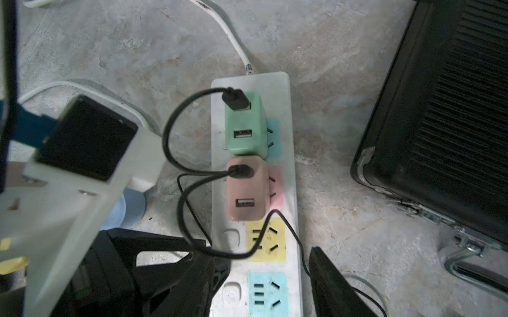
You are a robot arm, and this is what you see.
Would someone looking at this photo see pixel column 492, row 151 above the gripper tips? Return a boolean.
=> true
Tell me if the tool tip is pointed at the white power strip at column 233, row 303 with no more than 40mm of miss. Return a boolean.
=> false
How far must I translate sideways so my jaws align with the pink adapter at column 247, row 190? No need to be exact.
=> left 8mm
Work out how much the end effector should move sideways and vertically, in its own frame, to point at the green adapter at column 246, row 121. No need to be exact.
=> left 9mm and up 54mm
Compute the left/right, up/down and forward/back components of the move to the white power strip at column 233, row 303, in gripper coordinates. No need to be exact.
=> left 22mm, down 84mm and forward 21mm
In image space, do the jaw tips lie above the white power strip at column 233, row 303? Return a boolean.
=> true
